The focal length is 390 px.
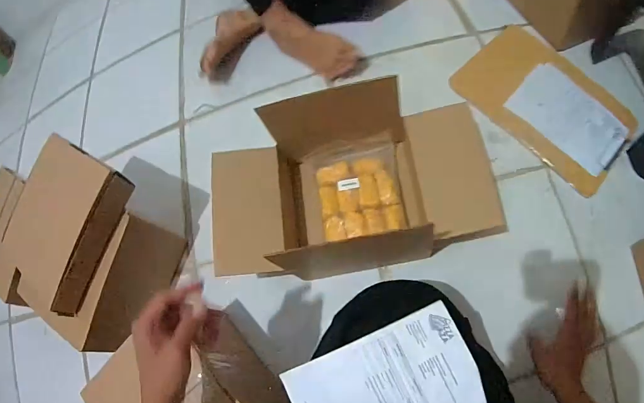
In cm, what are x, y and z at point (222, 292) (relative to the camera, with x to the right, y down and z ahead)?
(-16.4, 14.5, 61.0)

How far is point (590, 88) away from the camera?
23.19 inches

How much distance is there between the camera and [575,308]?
42.4 centimetres

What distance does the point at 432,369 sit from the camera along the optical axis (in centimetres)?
36.7

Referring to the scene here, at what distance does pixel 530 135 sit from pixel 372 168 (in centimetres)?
28.8

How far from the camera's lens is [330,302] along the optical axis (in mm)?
580

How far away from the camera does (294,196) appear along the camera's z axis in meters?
0.64

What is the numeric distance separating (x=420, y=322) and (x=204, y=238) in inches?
16.29

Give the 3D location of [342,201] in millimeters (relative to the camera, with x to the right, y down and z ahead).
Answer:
(31, 0, 590)

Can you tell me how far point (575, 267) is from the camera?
515 mm

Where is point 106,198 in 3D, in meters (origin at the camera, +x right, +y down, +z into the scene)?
(-0.291, -0.008, 0.471)

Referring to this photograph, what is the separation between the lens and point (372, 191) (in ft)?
1.93

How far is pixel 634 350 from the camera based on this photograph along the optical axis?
42.5 centimetres

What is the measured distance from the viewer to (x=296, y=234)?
60.3cm

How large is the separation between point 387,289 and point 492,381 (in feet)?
0.63
